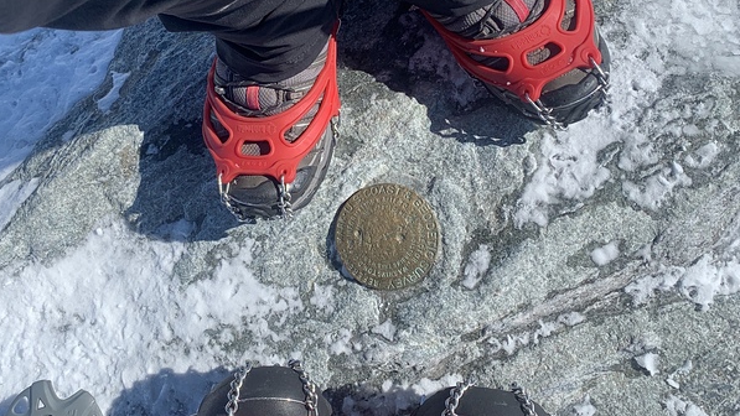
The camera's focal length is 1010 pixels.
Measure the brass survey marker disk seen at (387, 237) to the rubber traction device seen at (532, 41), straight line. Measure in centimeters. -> Roughly 20.3 centimeters.
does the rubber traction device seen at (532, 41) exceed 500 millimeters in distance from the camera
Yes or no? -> yes
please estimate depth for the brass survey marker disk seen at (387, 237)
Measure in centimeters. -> Roughly 83.6 centimeters from the viewpoint.
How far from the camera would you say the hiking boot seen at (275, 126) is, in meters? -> Around 0.781 meters.
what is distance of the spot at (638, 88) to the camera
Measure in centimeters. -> 83.2 centimeters from the camera.
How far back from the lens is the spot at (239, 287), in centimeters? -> 85.3 centimeters or so.
